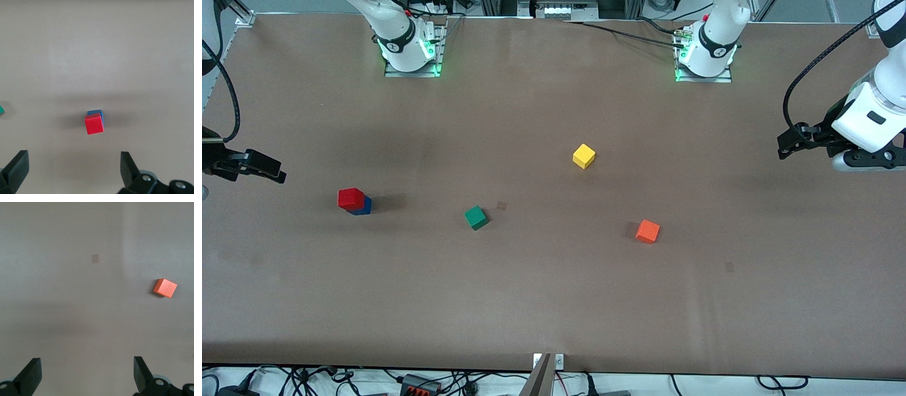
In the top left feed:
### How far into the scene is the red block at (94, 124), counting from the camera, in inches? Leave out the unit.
18

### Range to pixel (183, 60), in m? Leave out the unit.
0.55

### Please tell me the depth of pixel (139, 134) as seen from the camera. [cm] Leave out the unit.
58

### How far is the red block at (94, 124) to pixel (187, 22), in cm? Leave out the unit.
45

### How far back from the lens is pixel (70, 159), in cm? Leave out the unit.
58

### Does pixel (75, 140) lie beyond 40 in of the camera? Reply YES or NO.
NO

